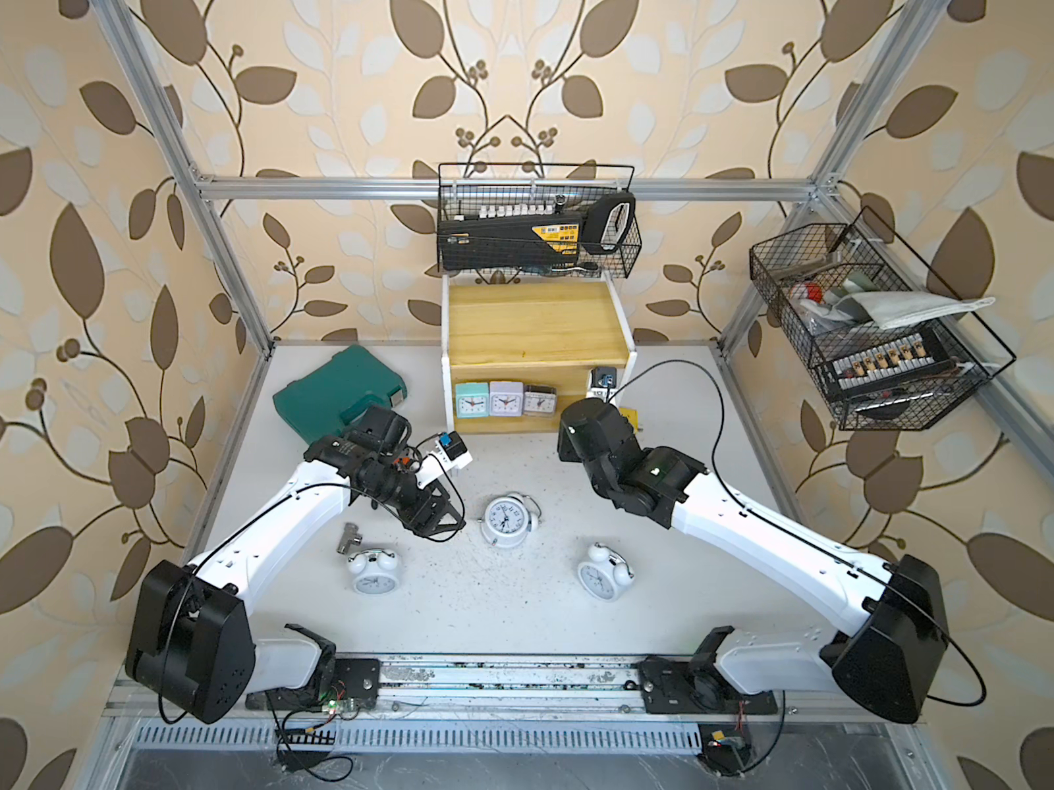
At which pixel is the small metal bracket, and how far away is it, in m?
(350, 544), 0.895 m
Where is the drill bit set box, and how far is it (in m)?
(919, 355), 0.659 m
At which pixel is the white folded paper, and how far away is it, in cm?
(885, 310), 64.8 cm
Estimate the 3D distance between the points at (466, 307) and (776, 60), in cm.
63.7
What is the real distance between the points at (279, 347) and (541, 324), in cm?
76.0
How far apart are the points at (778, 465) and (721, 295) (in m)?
0.41
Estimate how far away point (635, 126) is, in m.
0.86
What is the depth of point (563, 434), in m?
0.71
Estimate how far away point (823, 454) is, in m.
0.95
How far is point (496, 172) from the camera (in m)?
0.93
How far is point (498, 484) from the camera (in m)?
0.98
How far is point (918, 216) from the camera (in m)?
0.74
